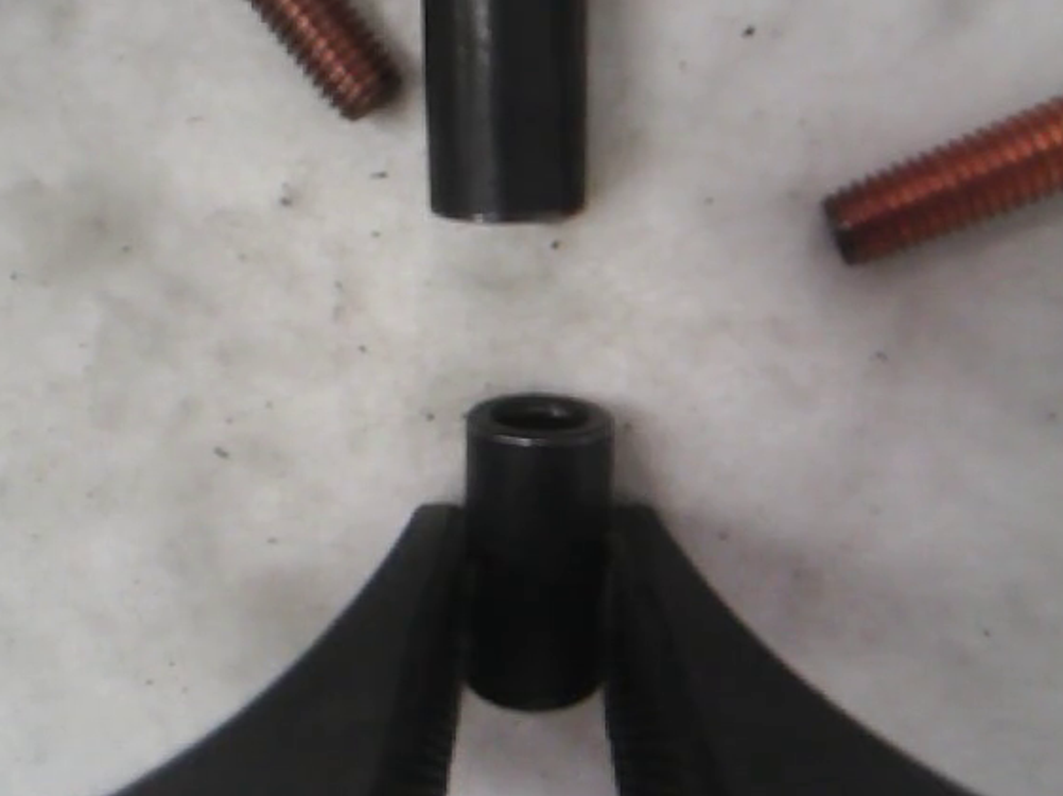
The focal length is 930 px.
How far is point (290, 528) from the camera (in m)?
0.128
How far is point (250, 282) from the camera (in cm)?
12.0
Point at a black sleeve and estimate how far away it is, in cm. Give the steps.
Pixel: (540, 445)
Endpoints: (532, 707), (541, 394)
Span in the image = √((541 − 532)² + (707 − 394)²) = 313 px
Real span ≈ 3.6 cm
Distance = focal length × real span / span in the image = 930 × 3.6 / 313 = 10.7 cm
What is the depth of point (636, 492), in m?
0.119
